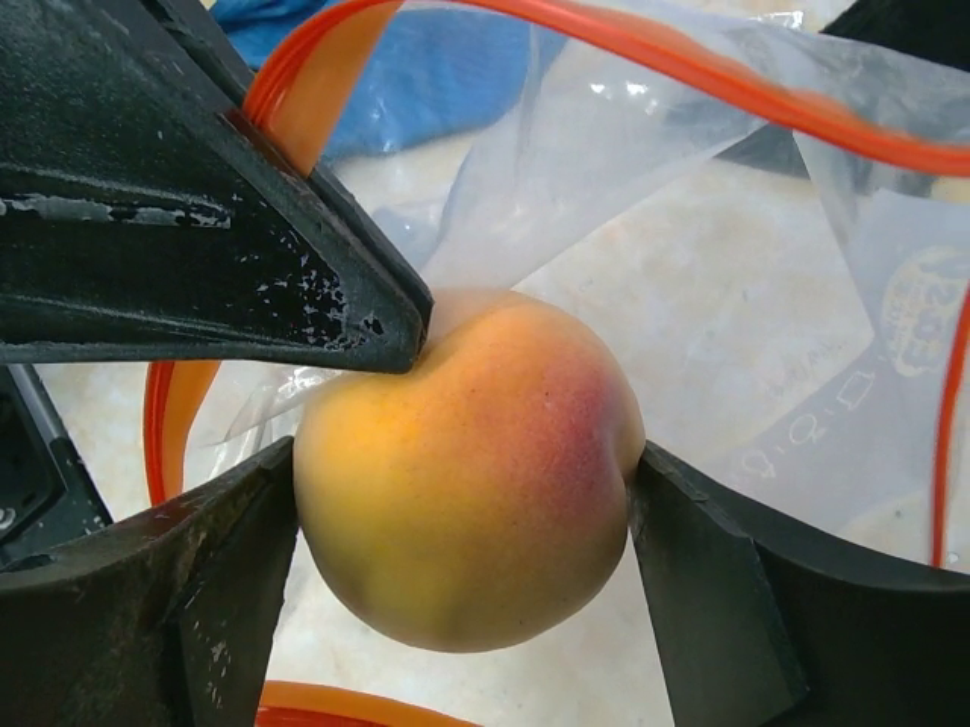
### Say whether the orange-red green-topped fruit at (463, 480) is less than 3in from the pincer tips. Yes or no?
Yes

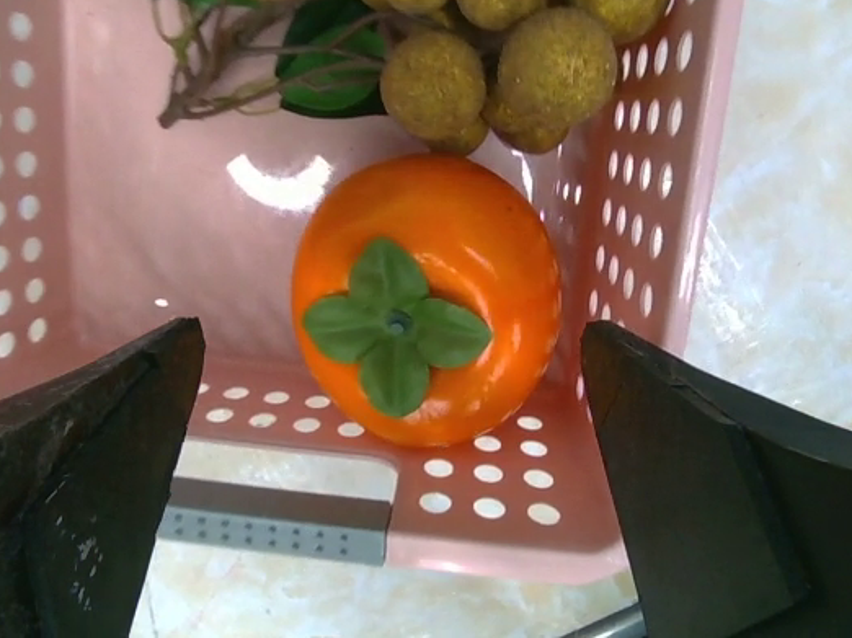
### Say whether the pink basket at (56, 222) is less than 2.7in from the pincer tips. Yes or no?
No

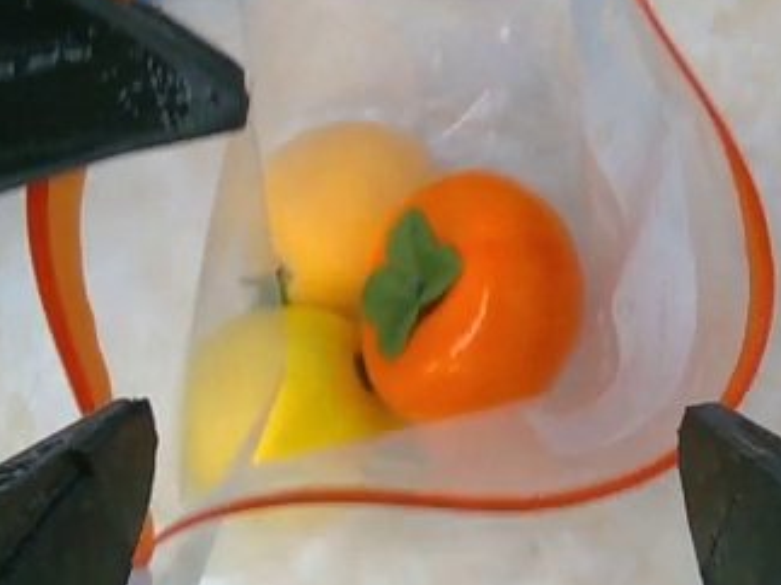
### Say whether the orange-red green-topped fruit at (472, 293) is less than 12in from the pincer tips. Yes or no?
Yes

